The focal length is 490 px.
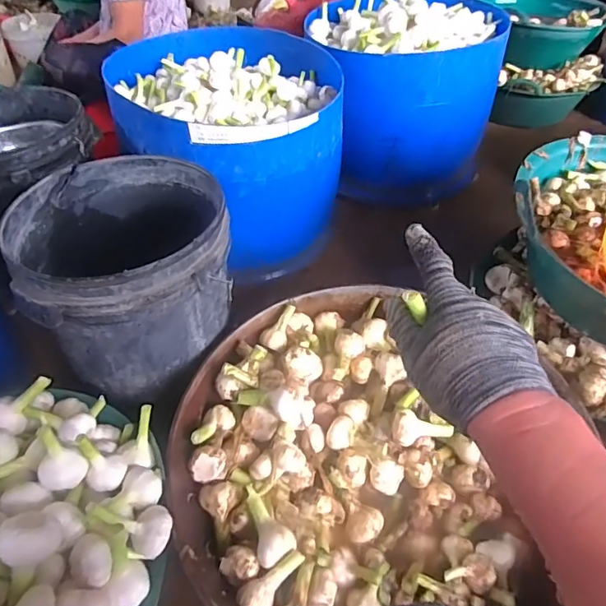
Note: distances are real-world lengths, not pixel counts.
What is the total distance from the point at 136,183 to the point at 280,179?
0.303 meters

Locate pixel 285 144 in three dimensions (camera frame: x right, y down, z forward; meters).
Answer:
(-0.036, -0.333, 0.993)

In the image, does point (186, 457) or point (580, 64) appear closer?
point (186, 457)

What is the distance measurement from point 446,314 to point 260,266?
0.941 metres

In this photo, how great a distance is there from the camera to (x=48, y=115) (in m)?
1.231

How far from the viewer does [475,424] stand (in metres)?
0.316

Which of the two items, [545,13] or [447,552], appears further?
[545,13]

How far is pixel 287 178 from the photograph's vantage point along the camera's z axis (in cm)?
107.7

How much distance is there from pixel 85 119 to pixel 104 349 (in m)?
0.615

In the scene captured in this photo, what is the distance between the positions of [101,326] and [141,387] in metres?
0.174

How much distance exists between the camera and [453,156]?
143.6 cm

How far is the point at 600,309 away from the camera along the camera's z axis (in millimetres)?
765

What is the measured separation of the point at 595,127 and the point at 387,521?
1.848 meters

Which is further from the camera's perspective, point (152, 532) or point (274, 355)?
point (274, 355)

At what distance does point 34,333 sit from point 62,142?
416mm

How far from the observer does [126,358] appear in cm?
82.6

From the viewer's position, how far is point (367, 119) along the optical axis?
4.224 ft

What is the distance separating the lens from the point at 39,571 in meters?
0.615

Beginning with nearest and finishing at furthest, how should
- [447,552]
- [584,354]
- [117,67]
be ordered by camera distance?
[447,552] < [584,354] < [117,67]

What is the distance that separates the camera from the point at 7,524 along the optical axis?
0.588 meters

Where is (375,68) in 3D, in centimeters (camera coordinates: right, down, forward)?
(18.3, -59.6, 119.4)

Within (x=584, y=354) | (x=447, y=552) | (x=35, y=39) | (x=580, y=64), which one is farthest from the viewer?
(x=35, y=39)

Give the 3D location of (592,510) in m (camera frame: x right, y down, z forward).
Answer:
(0.151, 0.106, 0.262)
